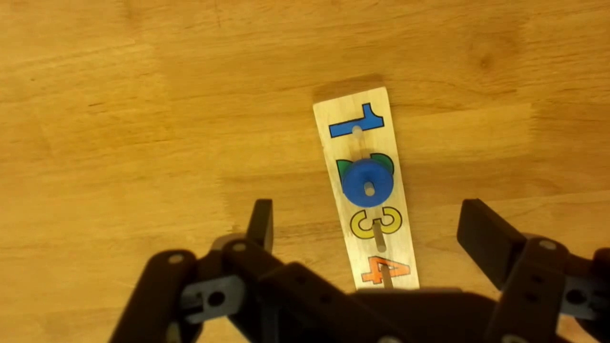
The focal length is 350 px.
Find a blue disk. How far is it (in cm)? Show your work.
Pixel: (367, 170)
Opposite edges: (350, 200), (385, 165)
Size in pixels = √((385 - 350)² + (200 - 165)²) = 49 px
Physical size ≈ 3.7 cm
Depth = focal length · physical size / size in pixels = 350 · 3.7 / 49 = 26.4 cm
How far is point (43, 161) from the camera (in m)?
0.291
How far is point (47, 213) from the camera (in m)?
0.309
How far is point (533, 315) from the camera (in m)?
0.078
